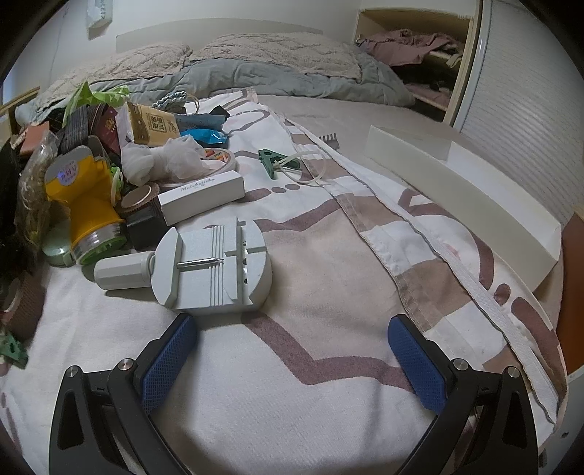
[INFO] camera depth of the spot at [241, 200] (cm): 16.7
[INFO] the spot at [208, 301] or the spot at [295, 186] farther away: spot at [295, 186]
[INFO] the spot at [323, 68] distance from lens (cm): 67.9
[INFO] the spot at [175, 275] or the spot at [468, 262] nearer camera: spot at [175, 275]
